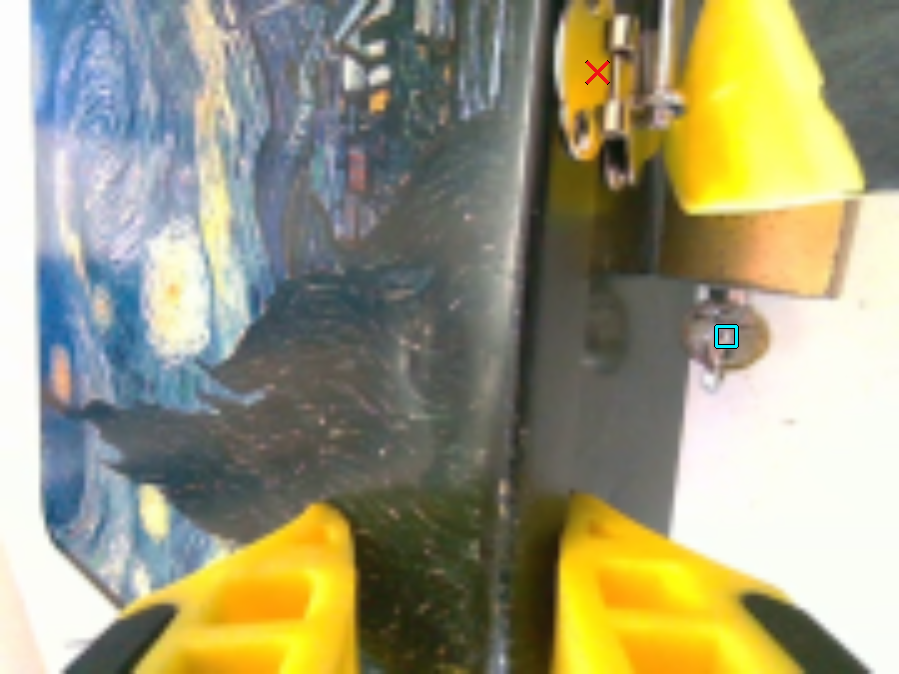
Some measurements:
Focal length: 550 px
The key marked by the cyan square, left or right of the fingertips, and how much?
right: 5.9 cm
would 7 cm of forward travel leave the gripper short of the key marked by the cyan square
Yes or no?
no
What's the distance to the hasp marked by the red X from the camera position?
5.9 cm
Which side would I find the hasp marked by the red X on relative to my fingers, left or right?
right
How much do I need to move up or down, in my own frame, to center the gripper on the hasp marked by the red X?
up: 7.2 cm
